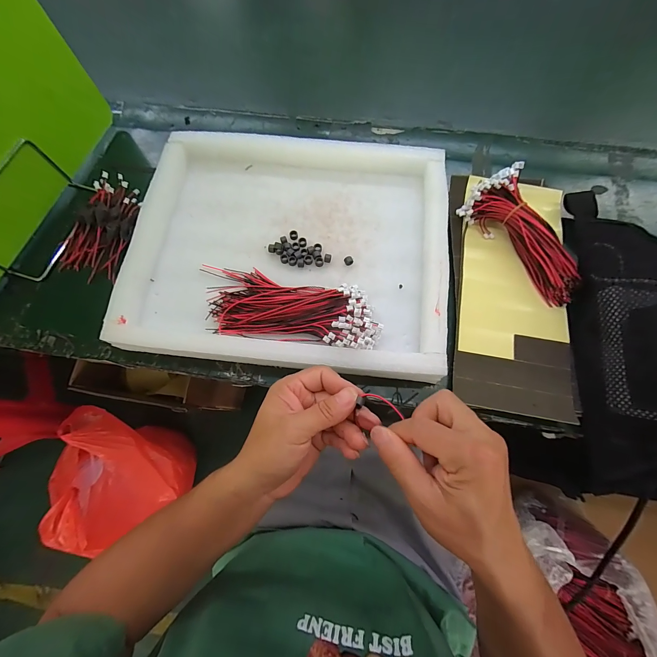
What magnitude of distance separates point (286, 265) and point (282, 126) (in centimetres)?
24.4

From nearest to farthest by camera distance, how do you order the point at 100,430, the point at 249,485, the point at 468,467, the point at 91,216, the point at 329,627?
the point at 468,467
the point at 249,485
the point at 329,627
the point at 91,216
the point at 100,430

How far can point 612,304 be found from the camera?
0.336m

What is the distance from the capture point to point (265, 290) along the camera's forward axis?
1.140 ft

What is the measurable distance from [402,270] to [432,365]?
12.2 cm

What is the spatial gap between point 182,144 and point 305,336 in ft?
0.988

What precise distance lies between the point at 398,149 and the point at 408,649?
50.8 centimetres

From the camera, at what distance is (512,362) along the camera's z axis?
13.38 inches

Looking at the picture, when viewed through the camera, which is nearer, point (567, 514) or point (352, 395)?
point (352, 395)

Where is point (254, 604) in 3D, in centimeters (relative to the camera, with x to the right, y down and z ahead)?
(-6.4, 23.9, 26.9)

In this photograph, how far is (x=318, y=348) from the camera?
1.018ft

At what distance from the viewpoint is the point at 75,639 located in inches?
8.46

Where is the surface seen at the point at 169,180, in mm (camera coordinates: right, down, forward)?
(-199, -185, 387)

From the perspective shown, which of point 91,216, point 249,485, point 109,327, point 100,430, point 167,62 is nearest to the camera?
point 249,485

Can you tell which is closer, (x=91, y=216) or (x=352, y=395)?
(x=352, y=395)

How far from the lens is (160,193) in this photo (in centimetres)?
37.9

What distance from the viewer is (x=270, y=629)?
254 millimetres

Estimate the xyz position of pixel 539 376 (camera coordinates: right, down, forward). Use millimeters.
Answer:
(227, 51, 333)

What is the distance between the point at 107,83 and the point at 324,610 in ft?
2.364

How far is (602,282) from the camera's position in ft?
1.132

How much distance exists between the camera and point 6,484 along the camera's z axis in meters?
0.961

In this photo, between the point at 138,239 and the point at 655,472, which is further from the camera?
the point at 138,239

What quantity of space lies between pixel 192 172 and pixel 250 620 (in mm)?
480
